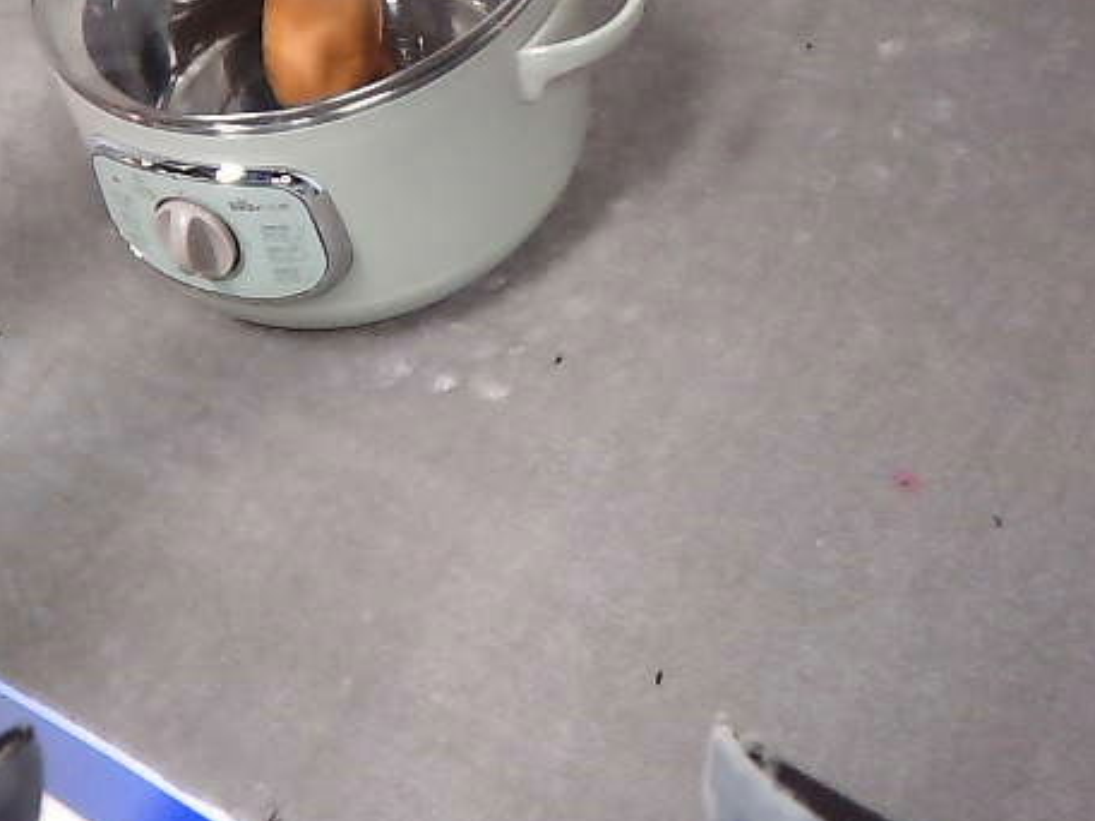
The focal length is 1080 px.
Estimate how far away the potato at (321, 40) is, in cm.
50.0
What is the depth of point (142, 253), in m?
0.50
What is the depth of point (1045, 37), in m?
0.55
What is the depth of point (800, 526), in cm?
44.2
